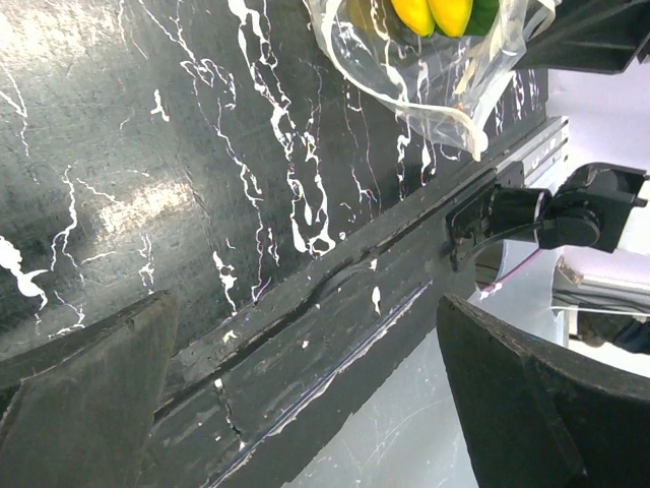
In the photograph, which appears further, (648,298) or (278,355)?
(648,298)

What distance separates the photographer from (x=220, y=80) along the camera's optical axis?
9.92 inches

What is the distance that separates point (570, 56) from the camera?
314 mm

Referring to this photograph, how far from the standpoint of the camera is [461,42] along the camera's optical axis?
418 millimetres

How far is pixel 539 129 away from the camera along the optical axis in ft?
2.17

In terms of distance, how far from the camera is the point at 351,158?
0.35 meters

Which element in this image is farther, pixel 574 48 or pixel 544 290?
pixel 544 290

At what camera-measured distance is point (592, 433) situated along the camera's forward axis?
2.66 inches

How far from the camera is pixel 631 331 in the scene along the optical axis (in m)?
1.37

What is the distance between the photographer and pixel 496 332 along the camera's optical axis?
104 mm

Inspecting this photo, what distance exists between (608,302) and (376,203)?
1.970ft

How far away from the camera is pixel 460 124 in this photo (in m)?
0.33

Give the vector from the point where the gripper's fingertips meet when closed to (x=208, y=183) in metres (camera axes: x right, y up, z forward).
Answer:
(-0.061, 0.054, 0.105)

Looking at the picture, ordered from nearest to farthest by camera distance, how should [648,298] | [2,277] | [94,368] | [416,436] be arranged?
[94,368], [2,277], [416,436], [648,298]

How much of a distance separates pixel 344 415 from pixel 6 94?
1.072 feet

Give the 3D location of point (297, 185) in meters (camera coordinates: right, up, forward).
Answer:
(-0.020, 0.041, 0.306)

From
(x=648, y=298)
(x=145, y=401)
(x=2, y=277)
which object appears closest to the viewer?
(x=145, y=401)

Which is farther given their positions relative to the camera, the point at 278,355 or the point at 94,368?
the point at 278,355

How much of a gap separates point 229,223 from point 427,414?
0.35 m

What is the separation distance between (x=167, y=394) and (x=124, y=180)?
0.13 m

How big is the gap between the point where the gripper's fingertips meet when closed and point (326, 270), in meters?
0.20

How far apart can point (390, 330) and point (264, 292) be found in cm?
16.4

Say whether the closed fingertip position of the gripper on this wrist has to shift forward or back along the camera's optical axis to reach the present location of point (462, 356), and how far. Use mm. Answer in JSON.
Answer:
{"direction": "back", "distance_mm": 25}

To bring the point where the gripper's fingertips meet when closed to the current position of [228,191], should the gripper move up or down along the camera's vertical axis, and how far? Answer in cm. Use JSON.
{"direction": "up", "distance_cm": 5.1}

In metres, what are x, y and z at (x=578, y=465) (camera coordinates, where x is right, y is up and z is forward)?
(0.041, -0.036, 0.071)

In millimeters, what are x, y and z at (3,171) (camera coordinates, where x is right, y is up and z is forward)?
(-136, 31, 180)
